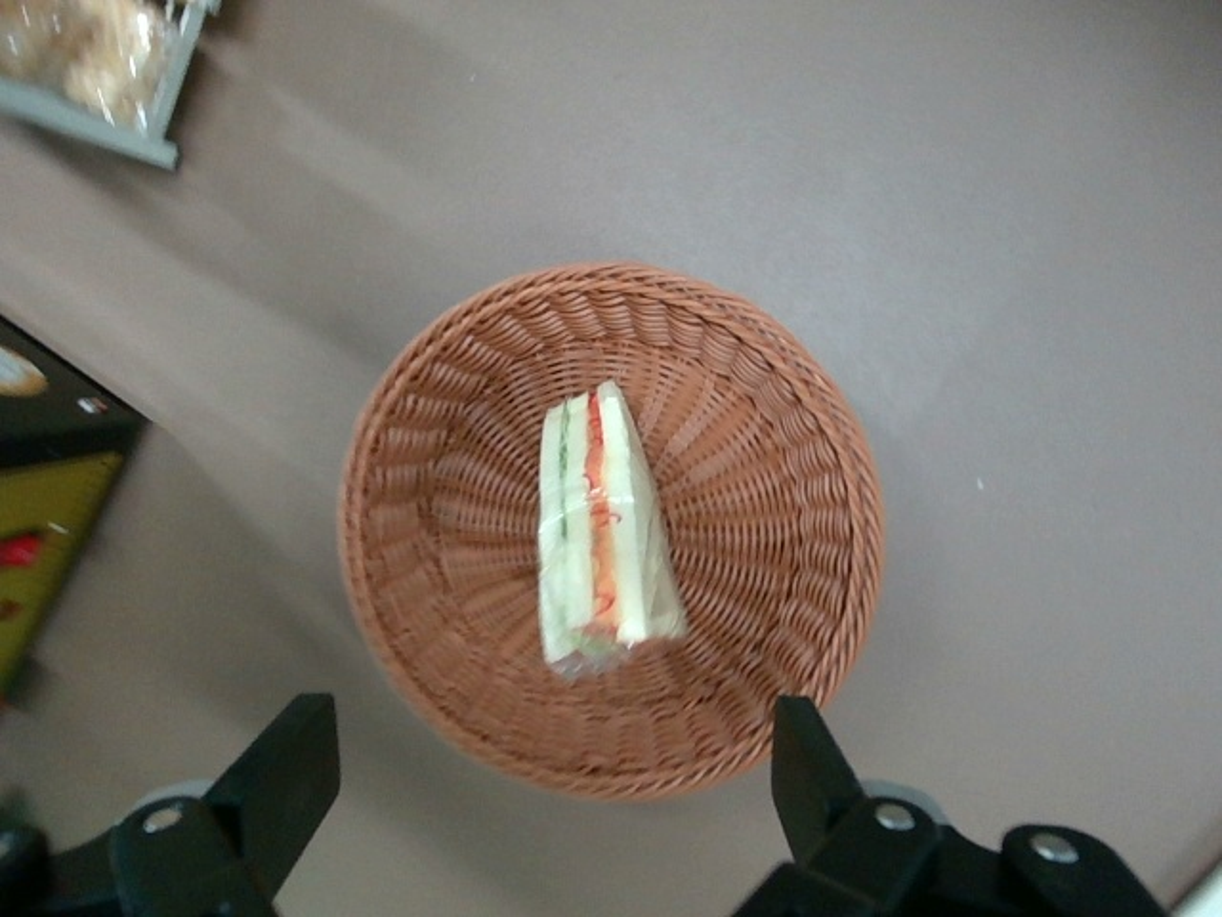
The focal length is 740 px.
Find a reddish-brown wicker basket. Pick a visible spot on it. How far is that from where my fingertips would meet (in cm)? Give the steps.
Where the fingertips would meet: at (561, 705), depth ≈ 16.3 cm
Reddish-brown wicker basket: at (442, 572), depth ≈ 45.3 cm
Forward = object depth - fingertip depth = 45.3 - 16.3 = 29.0 cm
Right of the fingertips ≈ -9.4 cm
Down from the fingertips ≈ 1.1 cm
Total distance = √(forward² + right² + down²) = √(29.0² + (-9.4)² + 1.1²) = 30.5 cm
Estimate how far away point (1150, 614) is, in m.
0.412
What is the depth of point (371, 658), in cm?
48.5
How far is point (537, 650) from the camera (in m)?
0.450
